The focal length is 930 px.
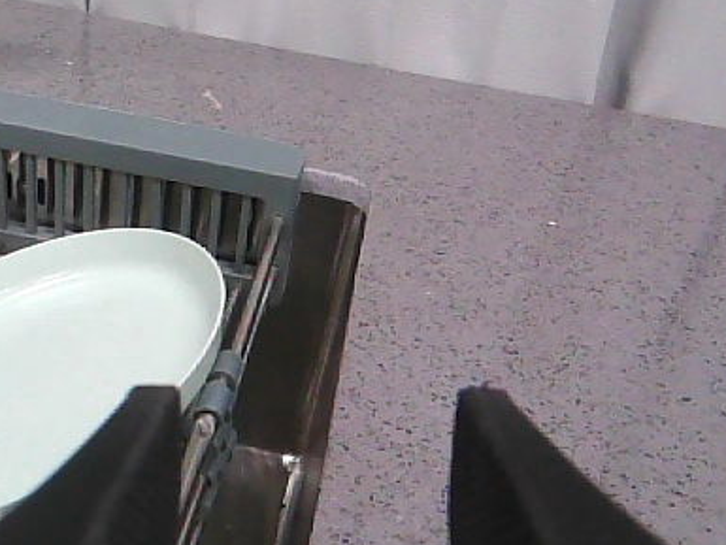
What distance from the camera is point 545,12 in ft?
2.070

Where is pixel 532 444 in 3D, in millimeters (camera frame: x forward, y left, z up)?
(102, -18, -18)

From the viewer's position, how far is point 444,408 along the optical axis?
365 mm

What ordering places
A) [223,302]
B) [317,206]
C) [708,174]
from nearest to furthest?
[223,302]
[317,206]
[708,174]

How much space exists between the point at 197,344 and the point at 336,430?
8.2 cm

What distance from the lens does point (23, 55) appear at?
1.897 feet

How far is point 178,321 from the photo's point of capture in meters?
0.416

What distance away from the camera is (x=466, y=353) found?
1.299ft

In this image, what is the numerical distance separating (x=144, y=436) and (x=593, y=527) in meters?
0.045

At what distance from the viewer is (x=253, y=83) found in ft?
1.972

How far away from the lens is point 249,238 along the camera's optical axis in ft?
1.718

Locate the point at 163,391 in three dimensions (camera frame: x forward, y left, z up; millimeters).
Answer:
(112, 24, -14)

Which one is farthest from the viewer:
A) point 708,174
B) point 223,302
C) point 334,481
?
point 708,174

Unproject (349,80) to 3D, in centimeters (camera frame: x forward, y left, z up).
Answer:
(63.3, 0.9, 13.2)

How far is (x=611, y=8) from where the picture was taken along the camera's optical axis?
626mm

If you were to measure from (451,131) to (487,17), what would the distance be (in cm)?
10.6

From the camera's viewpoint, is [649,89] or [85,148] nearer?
[85,148]

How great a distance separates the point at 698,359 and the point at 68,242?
30.2 centimetres

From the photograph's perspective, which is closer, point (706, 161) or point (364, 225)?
point (364, 225)

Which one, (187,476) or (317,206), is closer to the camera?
(187,476)

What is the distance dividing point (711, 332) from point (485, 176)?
16.0 cm

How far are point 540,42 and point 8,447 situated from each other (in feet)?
1.449

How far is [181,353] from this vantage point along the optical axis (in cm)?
39.5
